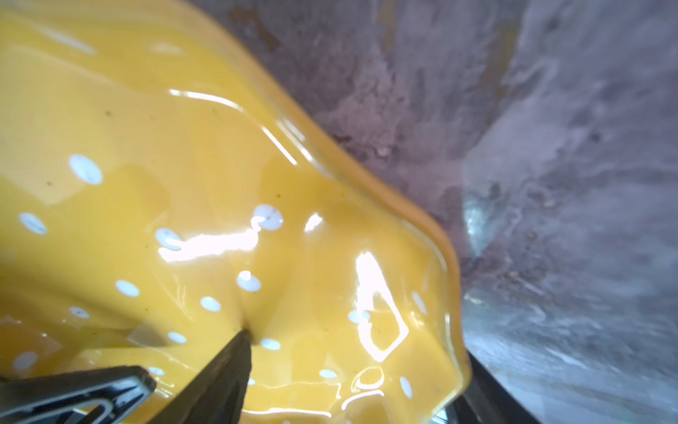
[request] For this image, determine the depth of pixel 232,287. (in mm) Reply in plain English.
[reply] In this image, the depth of pixel 232,287 is roughly 89 millimeters.
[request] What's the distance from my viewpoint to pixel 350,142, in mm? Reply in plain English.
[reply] The camera is separated from pixel 350,142 by 60 millimeters.
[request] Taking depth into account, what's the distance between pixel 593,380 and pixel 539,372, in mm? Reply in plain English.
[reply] The 3D distance between pixel 593,380 and pixel 539,372 comes to 15 millimeters.
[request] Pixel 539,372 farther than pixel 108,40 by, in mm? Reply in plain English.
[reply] Measured from the camera, pixel 539,372 sits behind pixel 108,40 by 44 millimeters.
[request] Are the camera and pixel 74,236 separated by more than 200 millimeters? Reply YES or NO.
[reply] NO
